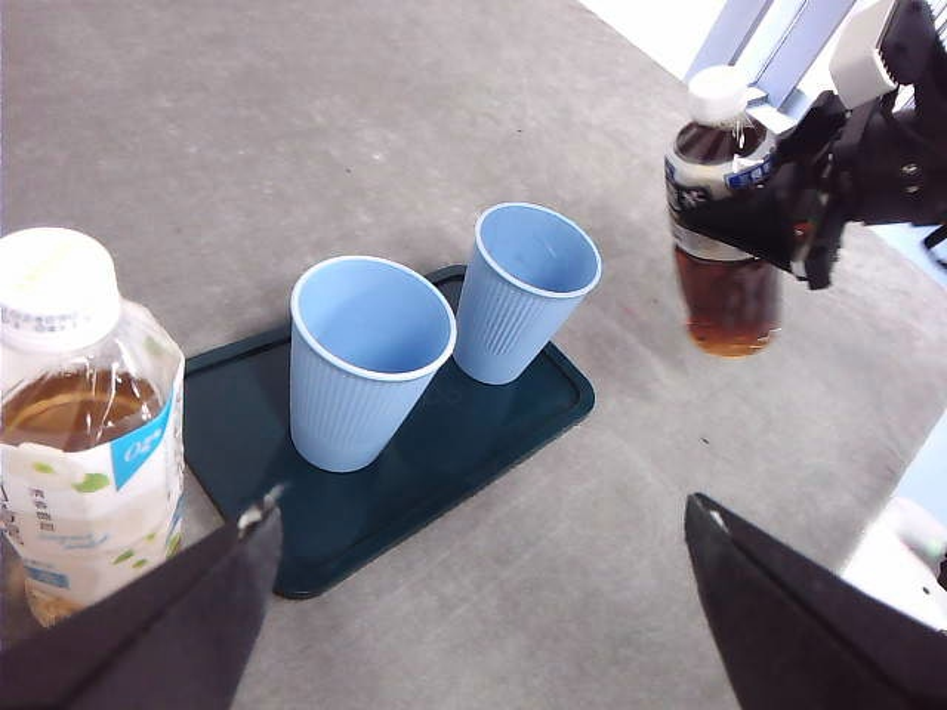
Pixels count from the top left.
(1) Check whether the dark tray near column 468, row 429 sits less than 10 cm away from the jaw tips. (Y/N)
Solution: N.
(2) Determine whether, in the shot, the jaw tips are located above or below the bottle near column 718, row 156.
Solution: Below.
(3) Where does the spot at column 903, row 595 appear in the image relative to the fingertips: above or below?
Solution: Below.
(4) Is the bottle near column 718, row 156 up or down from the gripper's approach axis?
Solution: Up.
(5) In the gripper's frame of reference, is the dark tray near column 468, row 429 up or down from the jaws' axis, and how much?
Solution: Down 13.2 cm.
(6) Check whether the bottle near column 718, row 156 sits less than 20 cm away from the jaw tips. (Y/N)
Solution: N.
